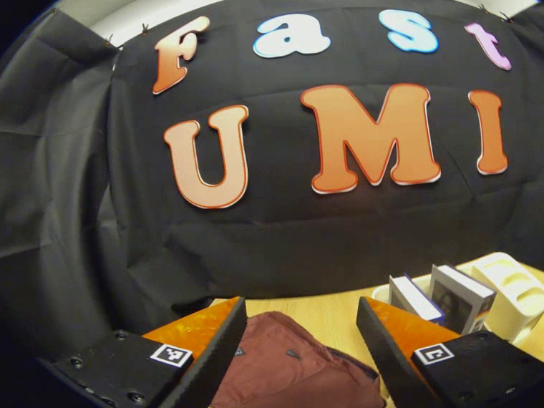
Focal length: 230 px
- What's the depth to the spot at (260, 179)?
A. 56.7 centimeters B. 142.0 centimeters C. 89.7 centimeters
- A
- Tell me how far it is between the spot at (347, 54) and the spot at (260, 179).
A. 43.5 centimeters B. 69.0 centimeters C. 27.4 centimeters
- A
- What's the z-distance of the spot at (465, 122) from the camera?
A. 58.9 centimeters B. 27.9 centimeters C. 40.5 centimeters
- C
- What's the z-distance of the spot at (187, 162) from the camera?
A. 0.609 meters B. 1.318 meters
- A
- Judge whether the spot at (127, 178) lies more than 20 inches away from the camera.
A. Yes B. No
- A
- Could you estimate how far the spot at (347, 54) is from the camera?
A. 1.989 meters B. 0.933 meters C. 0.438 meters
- C
